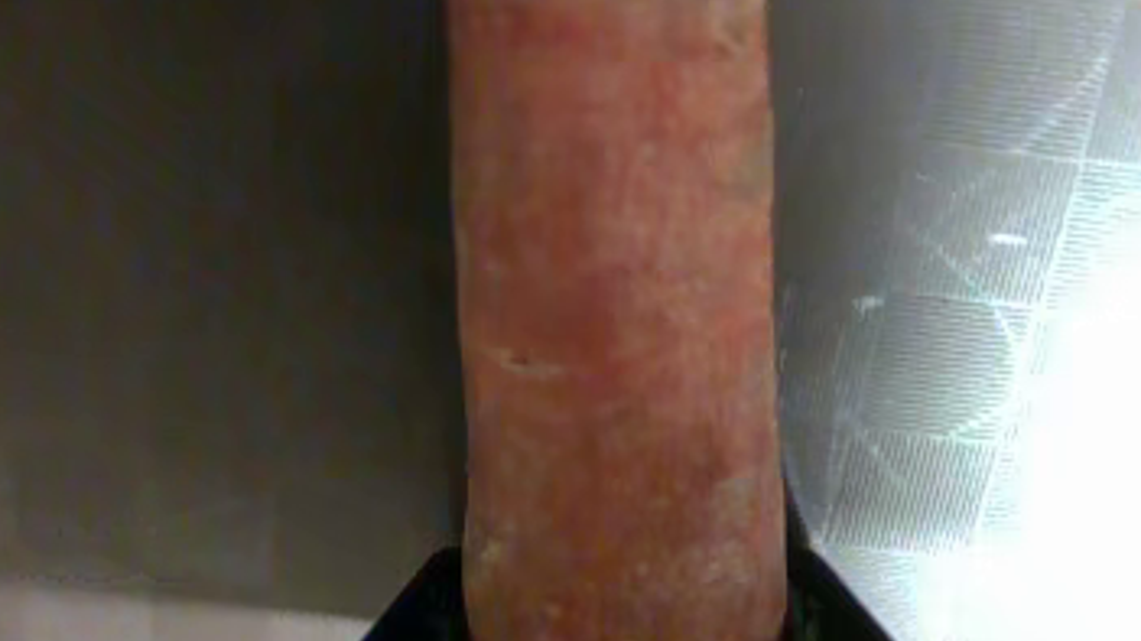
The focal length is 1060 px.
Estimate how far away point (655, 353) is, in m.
0.073
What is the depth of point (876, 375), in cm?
8.8
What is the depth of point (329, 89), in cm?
8.2
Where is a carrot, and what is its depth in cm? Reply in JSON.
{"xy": [622, 567], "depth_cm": 7.4}
